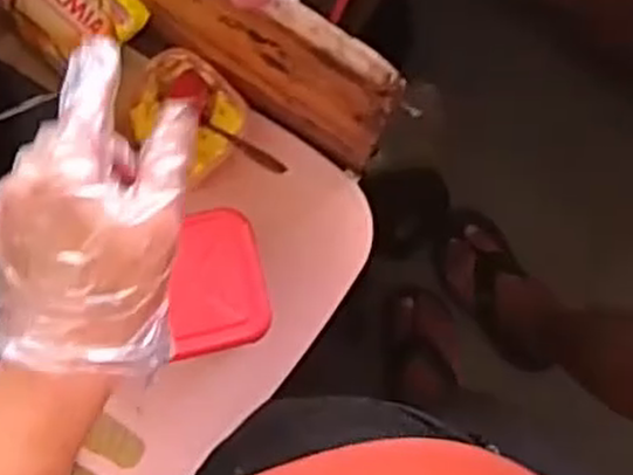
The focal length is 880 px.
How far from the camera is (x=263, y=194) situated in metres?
0.76

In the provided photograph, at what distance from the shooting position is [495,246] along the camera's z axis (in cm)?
150.6

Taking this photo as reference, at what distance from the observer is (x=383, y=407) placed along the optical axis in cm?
60.6

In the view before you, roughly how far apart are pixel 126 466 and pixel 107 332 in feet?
1.28

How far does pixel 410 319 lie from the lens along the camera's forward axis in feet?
4.92

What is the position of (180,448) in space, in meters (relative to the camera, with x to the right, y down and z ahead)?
(-0.123, 0.187, 0.766)

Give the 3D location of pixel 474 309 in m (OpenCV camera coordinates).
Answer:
(0.251, 0.121, 1.512)

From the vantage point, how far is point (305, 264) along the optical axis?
776 mm

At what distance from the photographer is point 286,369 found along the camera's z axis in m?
0.78

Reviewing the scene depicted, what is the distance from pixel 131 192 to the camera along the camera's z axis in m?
0.42

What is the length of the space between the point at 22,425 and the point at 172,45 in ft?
1.40

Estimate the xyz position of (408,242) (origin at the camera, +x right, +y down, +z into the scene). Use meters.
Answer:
(0.110, 0.008, 1.147)

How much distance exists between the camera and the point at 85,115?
41.4 centimetres

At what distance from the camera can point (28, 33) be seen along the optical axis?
77.2 centimetres

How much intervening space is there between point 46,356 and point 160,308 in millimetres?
61
